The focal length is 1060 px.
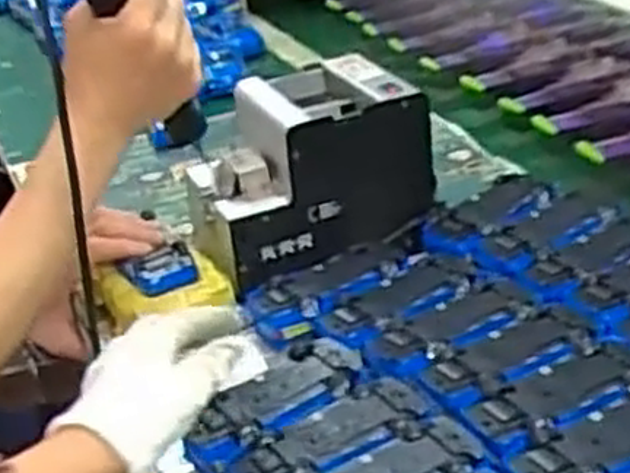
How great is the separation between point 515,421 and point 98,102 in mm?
370

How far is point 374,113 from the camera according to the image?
0.856 m

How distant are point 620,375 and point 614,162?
1.280 ft

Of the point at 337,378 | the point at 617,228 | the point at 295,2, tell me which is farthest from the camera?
the point at 295,2

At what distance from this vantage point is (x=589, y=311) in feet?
2.467

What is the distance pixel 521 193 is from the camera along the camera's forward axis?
3.008 feet

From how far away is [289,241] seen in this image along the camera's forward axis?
0.872 meters

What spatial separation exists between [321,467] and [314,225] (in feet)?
0.950

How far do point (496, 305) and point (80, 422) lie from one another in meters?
0.346

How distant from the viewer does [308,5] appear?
1.620 meters

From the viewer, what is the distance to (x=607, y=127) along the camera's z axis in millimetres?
1090

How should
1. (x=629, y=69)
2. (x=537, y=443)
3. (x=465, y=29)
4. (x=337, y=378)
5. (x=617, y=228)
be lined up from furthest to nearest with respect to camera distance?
(x=465, y=29) → (x=629, y=69) → (x=617, y=228) → (x=337, y=378) → (x=537, y=443)

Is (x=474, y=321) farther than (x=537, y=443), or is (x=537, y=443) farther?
(x=474, y=321)

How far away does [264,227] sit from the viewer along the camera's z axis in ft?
2.832

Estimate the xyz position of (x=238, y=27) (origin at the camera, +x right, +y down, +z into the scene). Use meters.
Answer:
(-0.110, -0.296, 1.528)

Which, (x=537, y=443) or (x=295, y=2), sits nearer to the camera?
(x=537, y=443)

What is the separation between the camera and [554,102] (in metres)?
1.154

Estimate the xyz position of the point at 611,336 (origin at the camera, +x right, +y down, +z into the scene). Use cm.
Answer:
(19.5, 6.7, 71.7)

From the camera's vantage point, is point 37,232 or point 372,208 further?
point 372,208

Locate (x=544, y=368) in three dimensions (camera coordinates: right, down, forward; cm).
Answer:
(14.7, 8.5, 69.3)

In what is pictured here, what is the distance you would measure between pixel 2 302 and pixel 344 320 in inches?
9.72

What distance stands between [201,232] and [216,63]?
0.463 meters

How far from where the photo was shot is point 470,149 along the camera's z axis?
109.1 cm
